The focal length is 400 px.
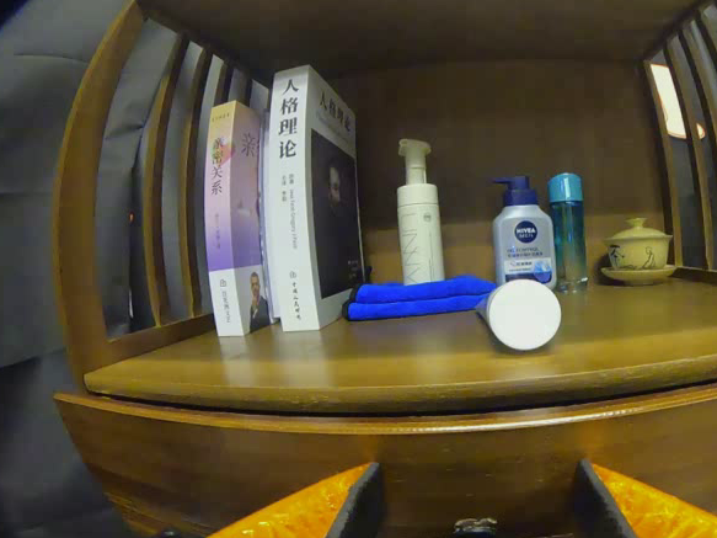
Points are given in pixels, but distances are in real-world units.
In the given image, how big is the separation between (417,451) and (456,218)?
39.7 cm

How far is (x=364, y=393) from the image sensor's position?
0.531ft

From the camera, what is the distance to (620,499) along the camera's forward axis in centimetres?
8.3

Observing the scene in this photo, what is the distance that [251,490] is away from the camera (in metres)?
0.15

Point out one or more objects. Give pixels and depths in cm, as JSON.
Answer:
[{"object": "lidded teacup", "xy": [638, 249], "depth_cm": 34.0}, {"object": "white pump bottle", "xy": [419, 216], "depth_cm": 40.0}, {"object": "blue-capped pump bottle", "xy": [524, 236], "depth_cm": 36.6}, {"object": "counter", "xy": [673, 346], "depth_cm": 14.4}, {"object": "white cylinder", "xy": [522, 314], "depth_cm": 18.3}]

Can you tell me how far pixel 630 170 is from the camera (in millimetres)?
414

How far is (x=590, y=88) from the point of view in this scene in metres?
0.42

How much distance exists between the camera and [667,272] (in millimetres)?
333

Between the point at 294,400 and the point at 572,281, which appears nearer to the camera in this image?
the point at 294,400

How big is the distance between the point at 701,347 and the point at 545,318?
8.1cm

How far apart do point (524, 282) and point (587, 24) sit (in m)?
0.41

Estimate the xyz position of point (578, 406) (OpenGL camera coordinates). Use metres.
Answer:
(0.079, -0.058, -0.124)

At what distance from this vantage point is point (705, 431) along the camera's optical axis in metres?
0.10

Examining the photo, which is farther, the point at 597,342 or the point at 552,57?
the point at 552,57

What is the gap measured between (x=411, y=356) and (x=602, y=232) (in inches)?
14.44

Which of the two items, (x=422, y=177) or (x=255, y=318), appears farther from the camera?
(x=422, y=177)

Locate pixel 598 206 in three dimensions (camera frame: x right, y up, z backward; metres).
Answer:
(0.288, 0.098, -0.430)

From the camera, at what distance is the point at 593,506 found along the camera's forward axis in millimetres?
90
